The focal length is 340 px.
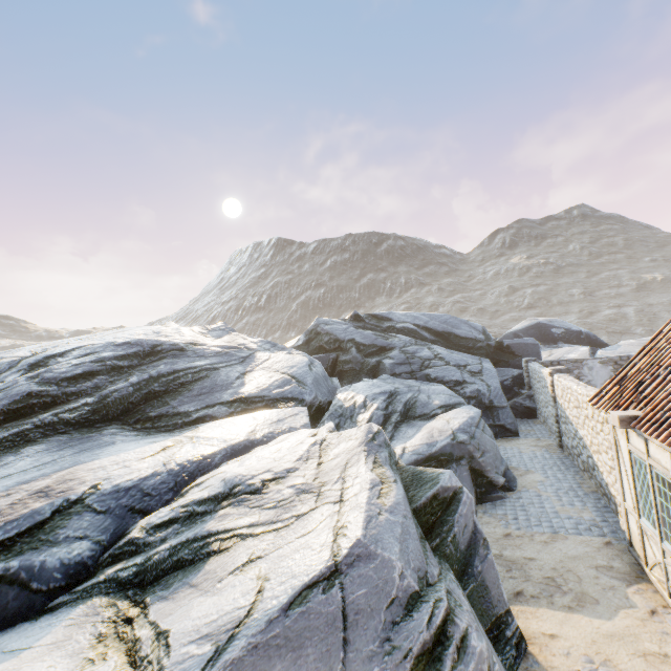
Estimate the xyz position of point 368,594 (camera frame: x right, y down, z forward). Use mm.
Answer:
(306, 2405, 3109)

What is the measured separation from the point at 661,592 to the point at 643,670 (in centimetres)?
186

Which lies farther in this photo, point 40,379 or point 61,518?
point 40,379

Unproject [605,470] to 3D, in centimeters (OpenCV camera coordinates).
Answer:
(710, 355, 883)

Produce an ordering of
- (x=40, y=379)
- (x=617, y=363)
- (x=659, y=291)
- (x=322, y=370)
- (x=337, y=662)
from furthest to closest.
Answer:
(x=659, y=291) > (x=617, y=363) > (x=322, y=370) > (x=40, y=379) > (x=337, y=662)

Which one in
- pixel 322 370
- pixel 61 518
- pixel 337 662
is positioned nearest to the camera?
pixel 337 662

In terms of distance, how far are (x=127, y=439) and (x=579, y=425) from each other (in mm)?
13492

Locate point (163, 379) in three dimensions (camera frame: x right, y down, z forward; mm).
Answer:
(-6032, 1522, 11734)

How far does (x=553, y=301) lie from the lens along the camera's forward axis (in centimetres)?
6175

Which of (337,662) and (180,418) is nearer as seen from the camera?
(337,662)

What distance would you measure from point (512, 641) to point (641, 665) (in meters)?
1.69

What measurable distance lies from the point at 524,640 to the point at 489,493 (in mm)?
4971

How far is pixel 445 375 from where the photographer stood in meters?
17.1

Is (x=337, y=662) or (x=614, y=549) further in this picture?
(x=614, y=549)

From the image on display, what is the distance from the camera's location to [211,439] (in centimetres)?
817

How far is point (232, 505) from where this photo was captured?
4918 millimetres

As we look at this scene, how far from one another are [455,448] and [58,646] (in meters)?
8.99

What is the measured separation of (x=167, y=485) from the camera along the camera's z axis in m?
6.39

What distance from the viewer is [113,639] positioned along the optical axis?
3.69m

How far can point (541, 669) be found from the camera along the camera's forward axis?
16.0 ft

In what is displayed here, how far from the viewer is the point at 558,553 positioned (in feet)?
24.0

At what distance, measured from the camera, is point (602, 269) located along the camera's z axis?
7444cm

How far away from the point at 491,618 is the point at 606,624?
221 cm
